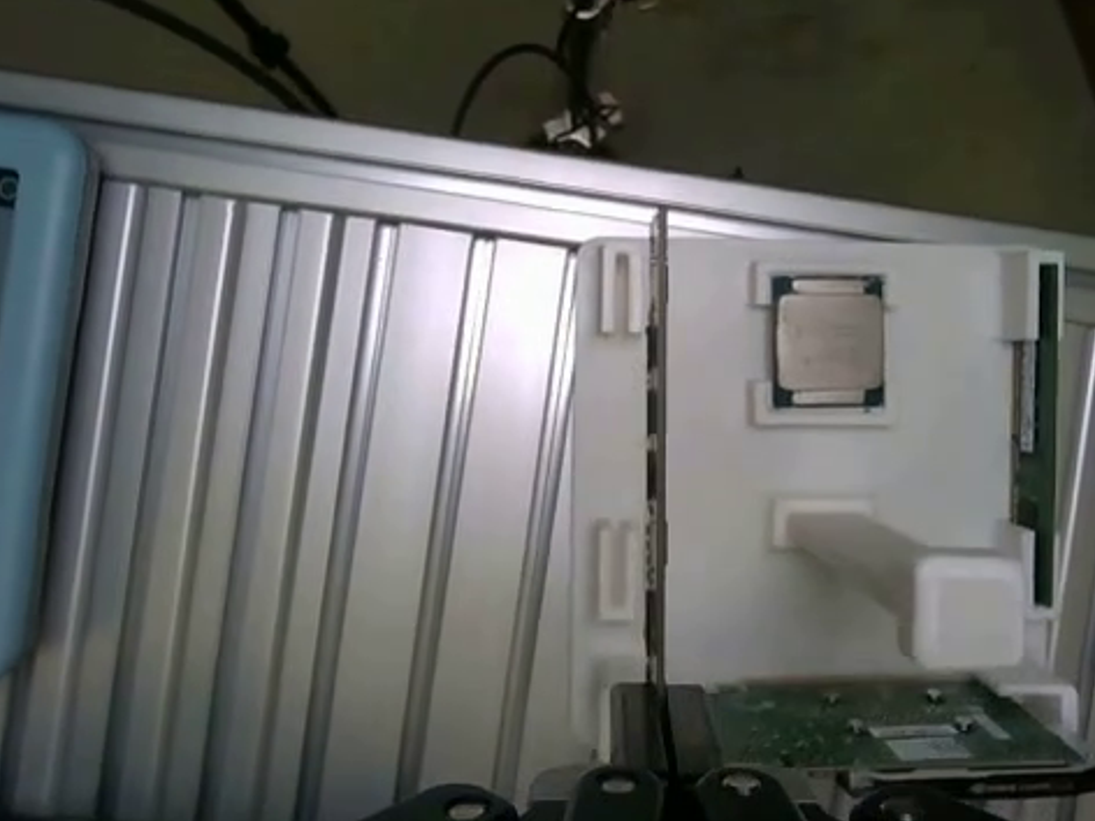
Q: Which way in the image would the silver-topped processor chip at 829,339 need to slide to cover the green strip, left or right?
A) left B) right
A: B
Q: Suppose a toss meant for the green strip hit the silver-topped processor chip at 829,339 instead. Did it go wide to the left or right of the target, as seen by the camera?
A) right B) left
A: B
